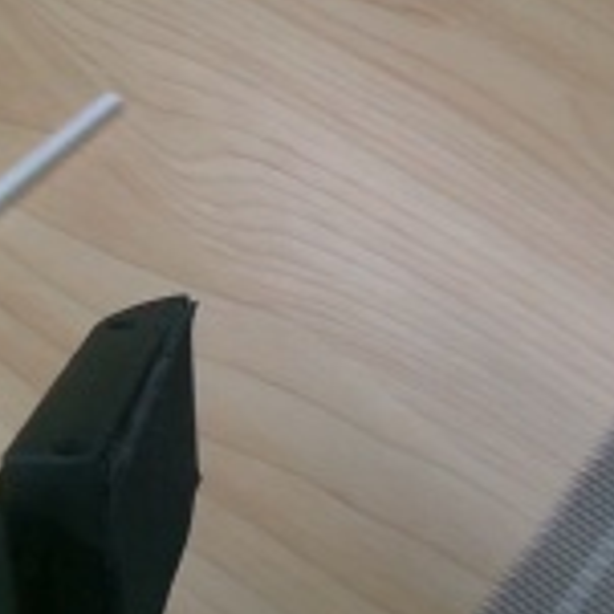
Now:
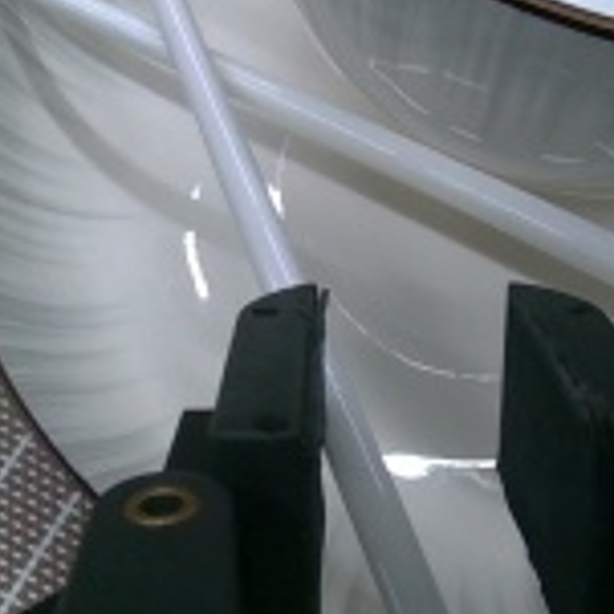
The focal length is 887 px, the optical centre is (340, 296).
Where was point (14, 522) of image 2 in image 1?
out of view
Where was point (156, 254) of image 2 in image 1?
out of view
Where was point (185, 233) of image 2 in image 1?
out of view
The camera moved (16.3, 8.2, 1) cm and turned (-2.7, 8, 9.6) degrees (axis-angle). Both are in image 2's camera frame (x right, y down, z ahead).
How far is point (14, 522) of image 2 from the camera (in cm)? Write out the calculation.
Match in image 1: out of view, so can't triangulate
Depth ≈ 14.3 cm
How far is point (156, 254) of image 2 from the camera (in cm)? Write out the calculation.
Match in image 1: out of view, so can't triangulate
Depth ≈ 15.5 cm
